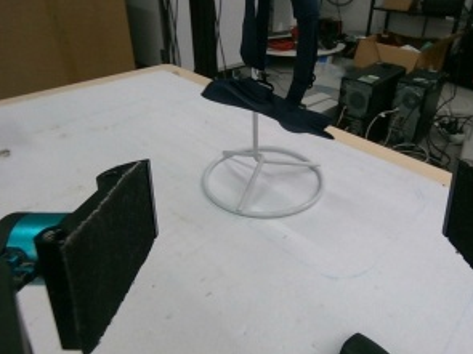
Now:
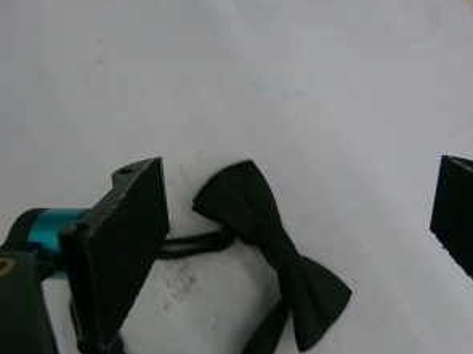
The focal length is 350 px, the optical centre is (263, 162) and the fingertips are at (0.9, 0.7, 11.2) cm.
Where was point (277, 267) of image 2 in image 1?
out of view
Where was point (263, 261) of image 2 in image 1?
out of view
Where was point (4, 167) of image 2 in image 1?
out of view
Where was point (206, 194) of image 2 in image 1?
out of view
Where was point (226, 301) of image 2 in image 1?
out of view
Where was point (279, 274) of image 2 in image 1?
out of view
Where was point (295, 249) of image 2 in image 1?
out of view
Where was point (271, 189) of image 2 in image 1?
[387, 351]
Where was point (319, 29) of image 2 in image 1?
[351, 225]
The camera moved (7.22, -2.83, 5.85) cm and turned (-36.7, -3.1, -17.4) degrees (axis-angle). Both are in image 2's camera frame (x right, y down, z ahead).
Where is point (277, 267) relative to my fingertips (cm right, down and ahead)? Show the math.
Same point in image 1: out of view, so can't triangulate
Depth: about 17.4 cm
Right of the camera = (x - centre x) * depth / focal length = (277 - 263) * 17.4 / 350 = 0.7 cm
Down from the camera = (y - centre y) * depth / focal length = (267 - 162) * 17.4 / 350 = 5.2 cm
From the fingertips = (right, down, depth) - fingertips = (0.7, 5.2, 17.4) - (0.9, 0.7, 11.2) = (-0.2, 4.5, 6.2) cm
Is that point where the fingertips would close? no
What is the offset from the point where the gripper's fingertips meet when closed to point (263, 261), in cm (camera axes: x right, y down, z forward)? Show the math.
Same point in image 1: out of view, so can't triangulate
Depth: about 18.8 cm
Right of the camera = (x - centre x) * depth / focal length = (263 - 263) * 18.8 / 350 = 0.0 cm
Down from the camera = (y - centre y) * depth / focal length = (261 - 162) * 18.8 / 350 = 5.3 cm
From the fingertips = (right, down, depth) - fingertips = (0.0, 5.3, 18.8) - (0.9, 0.7, 11.2) = (-0.9, 4.6, 7.6) cm
Is that point where the fingertips would close? no
